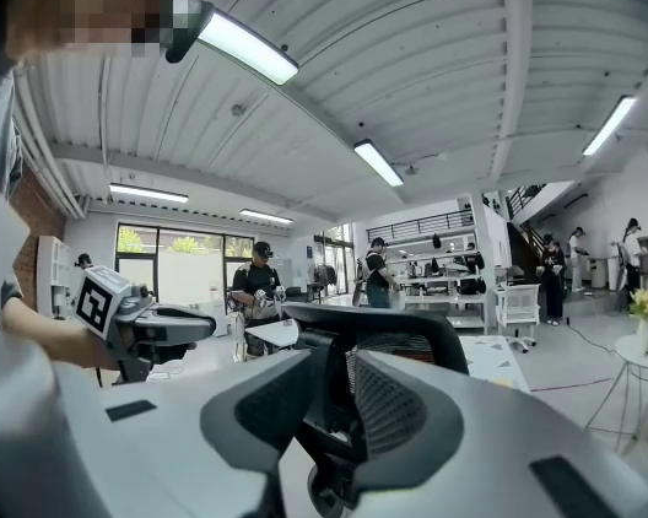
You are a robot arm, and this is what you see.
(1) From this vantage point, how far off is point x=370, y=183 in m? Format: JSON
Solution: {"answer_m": 3.25}
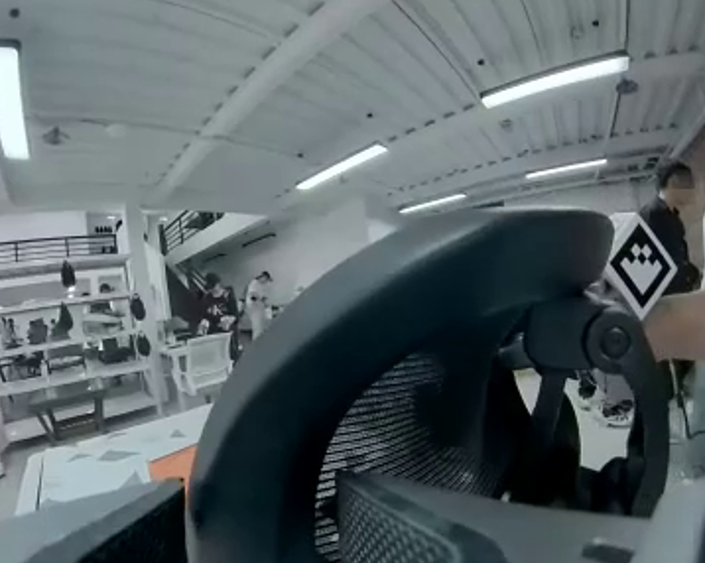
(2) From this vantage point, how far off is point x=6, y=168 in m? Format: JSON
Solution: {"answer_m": 1.57}
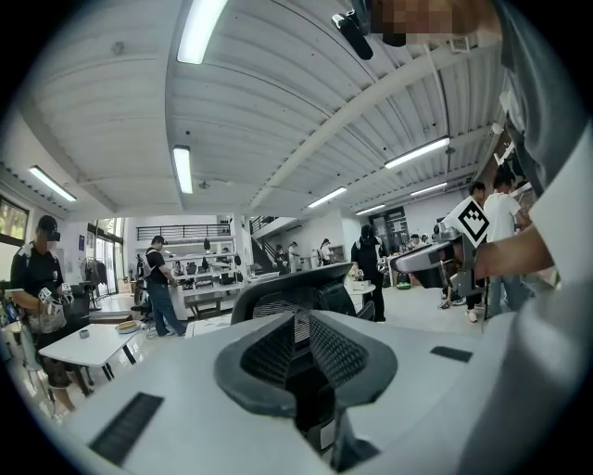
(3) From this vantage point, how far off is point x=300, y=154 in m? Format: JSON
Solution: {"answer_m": 2.04}
